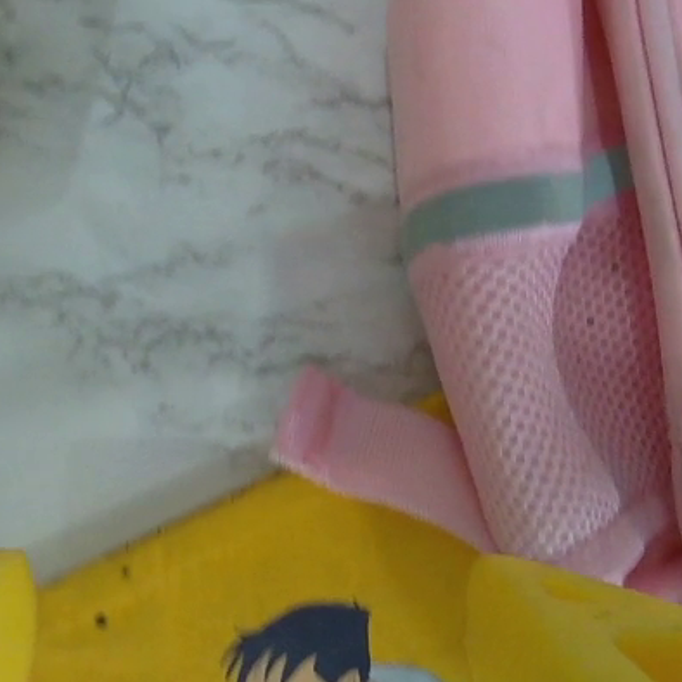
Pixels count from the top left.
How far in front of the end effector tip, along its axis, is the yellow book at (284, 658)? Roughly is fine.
4 cm

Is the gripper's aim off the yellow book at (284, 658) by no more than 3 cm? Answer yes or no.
no

